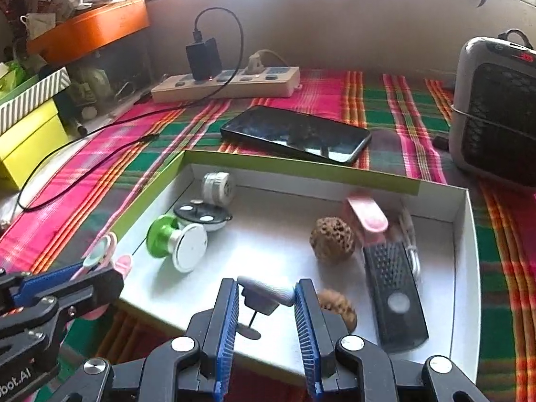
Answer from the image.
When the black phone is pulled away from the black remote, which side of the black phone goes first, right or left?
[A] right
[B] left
[B]
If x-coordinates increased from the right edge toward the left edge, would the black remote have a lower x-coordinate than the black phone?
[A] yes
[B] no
[A]
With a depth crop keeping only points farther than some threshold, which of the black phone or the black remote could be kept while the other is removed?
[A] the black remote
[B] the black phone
[B]
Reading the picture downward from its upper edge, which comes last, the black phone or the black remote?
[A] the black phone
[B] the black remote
[B]
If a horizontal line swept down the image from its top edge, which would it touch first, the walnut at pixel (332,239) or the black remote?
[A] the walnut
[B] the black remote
[A]
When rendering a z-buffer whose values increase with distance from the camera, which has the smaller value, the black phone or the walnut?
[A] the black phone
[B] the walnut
[B]
